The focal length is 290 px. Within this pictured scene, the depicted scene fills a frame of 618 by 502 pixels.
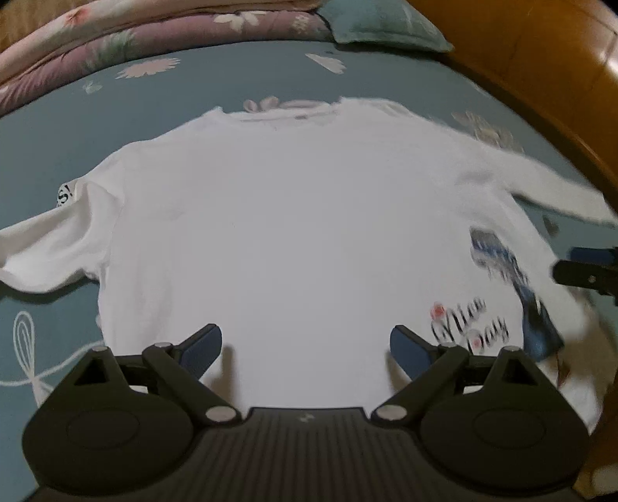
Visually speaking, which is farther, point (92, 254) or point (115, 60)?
point (115, 60)

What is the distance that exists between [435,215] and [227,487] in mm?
278

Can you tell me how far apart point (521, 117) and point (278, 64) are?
2.232 feet

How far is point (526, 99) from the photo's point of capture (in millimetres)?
570

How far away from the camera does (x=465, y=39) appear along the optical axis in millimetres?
660

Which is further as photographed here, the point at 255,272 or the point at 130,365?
the point at 255,272

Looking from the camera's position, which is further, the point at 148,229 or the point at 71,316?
the point at 148,229

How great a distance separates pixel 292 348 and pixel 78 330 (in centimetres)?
15.4

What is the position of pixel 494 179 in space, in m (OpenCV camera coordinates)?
(0.245, -0.097, 0.321)

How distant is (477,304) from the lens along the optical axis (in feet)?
0.685

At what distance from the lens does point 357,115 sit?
369mm

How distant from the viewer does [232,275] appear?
198 mm

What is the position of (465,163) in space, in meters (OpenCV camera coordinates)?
(0.208, -0.118, 0.336)

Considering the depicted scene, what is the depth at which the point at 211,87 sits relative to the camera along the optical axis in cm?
40.4

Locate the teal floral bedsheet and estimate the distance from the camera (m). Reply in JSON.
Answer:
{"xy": [193, 87], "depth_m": 0.401}

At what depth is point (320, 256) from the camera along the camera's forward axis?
21.8 cm

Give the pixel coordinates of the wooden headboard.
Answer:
(536, 67)

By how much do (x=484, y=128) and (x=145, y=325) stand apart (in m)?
0.620

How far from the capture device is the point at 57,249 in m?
0.181
